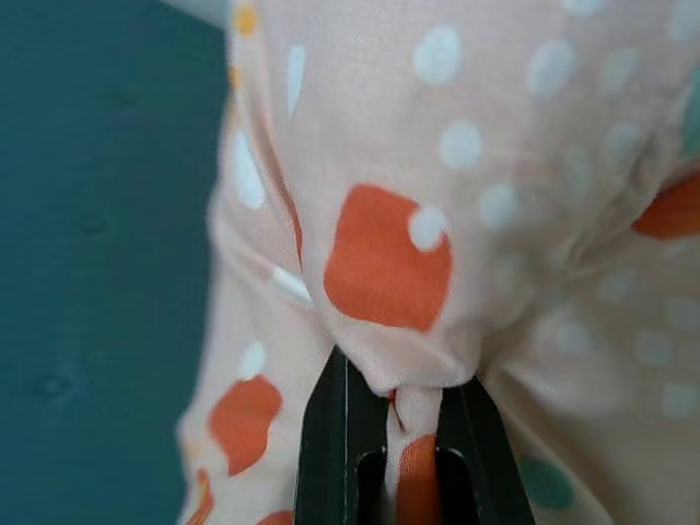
the camera and the spot at (500, 196) less than 100 millimeters apart?
=> yes
How far does the camera sit from the fabric at (394, 360)?
=> The camera is 70 millimeters from the fabric at (394, 360).
Looking at this photo, what's the depth of the spot at (293, 316)?
=> Roughly 104 millimeters from the viewpoint.
Which one is closer to the lens, the spot at (487, 225) or the spot at (652, 405), in this image?
=> That would be the spot at (487, 225).
Let me know whether the spot at (301, 124) is farther from the camera than 170 millimeters.
=> no
Please tell me the depth of the spot at (441, 399) as seen from the camera.
=> The depth is 71 millimeters.
